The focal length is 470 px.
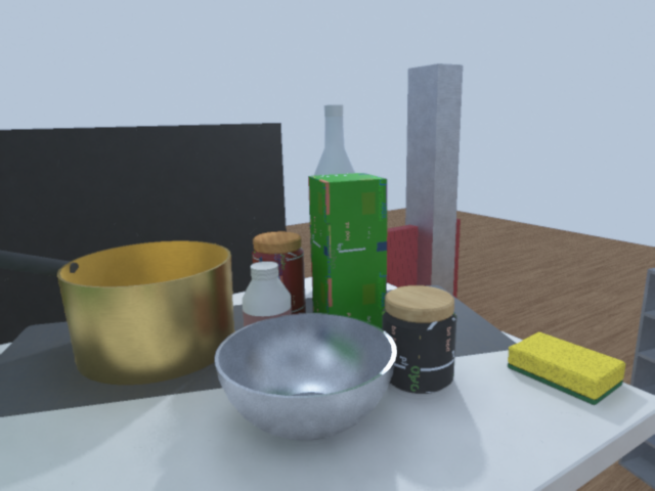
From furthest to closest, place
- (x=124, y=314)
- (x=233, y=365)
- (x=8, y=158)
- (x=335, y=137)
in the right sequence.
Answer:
1. (x=8, y=158)
2. (x=335, y=137)
3. (x=124, y=314)
4. (x=233, y=365)

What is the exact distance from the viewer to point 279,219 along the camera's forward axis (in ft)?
3.77

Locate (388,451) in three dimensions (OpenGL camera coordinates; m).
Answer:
(0.052, -0.178, -0.407)

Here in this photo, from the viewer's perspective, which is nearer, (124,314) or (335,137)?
(124,314)

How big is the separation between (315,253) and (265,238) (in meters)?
0.07

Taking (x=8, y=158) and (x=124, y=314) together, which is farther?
(x=8, y=158)

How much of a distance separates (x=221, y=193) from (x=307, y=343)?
2.029 feet

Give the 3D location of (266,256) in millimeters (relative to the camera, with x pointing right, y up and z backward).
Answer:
(-75, -13, -583)

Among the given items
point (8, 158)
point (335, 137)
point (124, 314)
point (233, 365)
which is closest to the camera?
point (233, 365)

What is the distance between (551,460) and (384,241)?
0.902 ft

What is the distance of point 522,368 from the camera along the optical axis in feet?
1.71

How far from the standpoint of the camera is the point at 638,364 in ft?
5.12

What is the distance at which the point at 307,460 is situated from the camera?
0.40m

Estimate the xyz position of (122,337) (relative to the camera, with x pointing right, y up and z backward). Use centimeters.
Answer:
(-22.0, -9.8, -50.6)

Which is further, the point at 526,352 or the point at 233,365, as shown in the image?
the point at 526,352

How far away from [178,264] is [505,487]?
0.51 m

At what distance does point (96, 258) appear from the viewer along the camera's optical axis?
2.071 feet

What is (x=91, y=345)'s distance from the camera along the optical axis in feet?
1.70

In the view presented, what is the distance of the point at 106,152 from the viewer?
0.92 m

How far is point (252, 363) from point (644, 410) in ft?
1.27

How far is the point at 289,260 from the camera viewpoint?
1.917 feet

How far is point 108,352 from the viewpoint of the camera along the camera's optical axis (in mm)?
513
